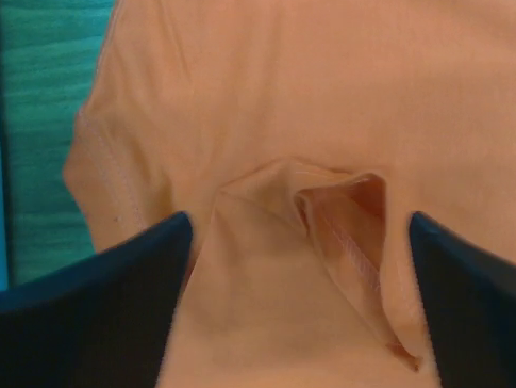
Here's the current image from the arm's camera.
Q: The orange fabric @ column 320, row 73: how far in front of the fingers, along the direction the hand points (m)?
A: 0.084 m.
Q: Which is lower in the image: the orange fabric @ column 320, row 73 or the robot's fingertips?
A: The robot's fingertips.
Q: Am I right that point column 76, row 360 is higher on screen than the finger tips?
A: No.
